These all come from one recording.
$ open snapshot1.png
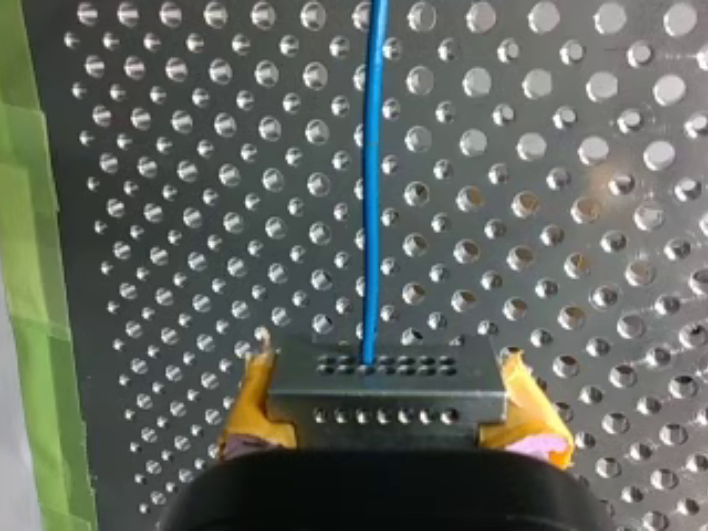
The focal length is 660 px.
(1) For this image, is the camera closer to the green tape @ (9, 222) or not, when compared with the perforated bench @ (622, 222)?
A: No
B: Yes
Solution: A: No
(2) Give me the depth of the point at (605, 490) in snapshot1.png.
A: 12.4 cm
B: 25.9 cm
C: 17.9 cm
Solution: B: 25.9 cm
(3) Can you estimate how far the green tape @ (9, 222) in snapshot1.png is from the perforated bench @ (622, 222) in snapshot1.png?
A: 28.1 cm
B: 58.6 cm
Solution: A: 28.1 cm
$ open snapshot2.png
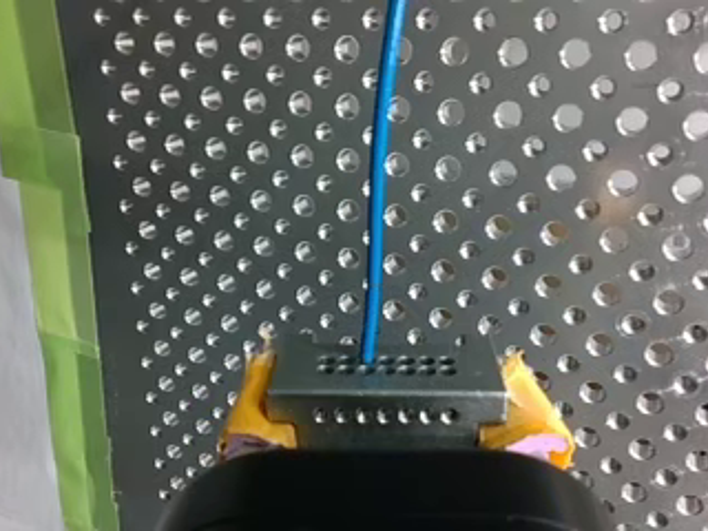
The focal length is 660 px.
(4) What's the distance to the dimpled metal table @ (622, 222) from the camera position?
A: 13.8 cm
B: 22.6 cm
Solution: B: 22.6 cm
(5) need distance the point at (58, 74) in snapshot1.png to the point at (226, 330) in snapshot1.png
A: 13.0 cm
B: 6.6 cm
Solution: A: 13.0 cm
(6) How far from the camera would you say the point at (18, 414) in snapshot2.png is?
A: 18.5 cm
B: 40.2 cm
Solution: B: 40.2 cm
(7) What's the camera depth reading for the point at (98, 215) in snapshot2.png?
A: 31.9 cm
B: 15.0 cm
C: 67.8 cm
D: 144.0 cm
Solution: A: 31.9 cm
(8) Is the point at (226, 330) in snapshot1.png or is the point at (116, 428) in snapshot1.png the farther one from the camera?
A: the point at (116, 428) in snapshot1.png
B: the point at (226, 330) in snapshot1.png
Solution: A: the point at (116, 428) in snapshot1.png
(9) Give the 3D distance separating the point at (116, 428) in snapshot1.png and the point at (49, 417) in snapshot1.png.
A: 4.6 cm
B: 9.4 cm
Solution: A: 4.6 cm
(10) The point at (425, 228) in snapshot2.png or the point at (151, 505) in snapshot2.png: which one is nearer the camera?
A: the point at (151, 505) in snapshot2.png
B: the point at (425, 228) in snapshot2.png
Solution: B: the point at (425, 228) in snapshot2.png
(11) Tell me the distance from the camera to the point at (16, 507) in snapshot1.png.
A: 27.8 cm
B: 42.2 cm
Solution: B: 42.2 cm
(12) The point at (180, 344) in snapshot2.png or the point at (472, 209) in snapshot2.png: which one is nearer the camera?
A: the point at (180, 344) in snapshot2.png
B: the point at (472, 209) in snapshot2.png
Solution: B: the point at (472, 209) in snapshot2.png
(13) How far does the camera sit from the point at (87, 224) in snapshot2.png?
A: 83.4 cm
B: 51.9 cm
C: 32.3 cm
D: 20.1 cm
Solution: C: 32.3 cm
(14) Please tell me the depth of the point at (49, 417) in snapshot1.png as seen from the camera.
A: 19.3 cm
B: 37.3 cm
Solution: B: 37.3 cm
